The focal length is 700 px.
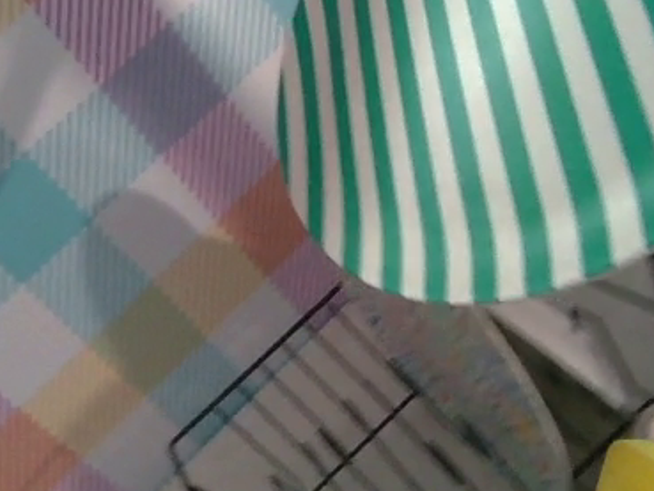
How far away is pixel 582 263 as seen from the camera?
0.230 m

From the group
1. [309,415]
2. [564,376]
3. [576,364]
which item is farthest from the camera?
[309,415]

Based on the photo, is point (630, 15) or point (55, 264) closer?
point (630, 15)

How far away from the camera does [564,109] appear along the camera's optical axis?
246 mm

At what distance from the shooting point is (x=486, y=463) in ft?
1.745

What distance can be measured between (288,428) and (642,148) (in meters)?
0.512

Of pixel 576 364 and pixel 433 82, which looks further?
pixel 576 364

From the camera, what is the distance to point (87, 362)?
0.663m

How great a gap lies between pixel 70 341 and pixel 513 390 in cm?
42.7

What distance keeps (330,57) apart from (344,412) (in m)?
0.395

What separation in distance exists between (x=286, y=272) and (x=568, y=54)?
1.705 ft

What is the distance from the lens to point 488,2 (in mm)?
279

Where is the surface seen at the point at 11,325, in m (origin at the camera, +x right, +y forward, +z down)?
(-0.292, 0.617, 0.074)

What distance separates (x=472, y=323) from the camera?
39.6 cm

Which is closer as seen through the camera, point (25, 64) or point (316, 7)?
point (316, 7)

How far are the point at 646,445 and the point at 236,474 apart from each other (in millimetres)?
623

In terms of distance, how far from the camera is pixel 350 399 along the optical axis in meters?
0.659

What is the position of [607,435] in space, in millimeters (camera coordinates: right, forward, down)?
(184, 489, 125)

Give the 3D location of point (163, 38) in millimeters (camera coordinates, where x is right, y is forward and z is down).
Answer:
(-149, 617, -190)

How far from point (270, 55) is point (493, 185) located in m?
0.459

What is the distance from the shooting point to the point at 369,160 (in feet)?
1.003

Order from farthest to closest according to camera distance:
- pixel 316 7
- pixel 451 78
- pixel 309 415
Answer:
1. pixel 309 415
2. pixel 316 7
3. pixel 451 78

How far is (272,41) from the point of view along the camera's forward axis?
0.670 metres
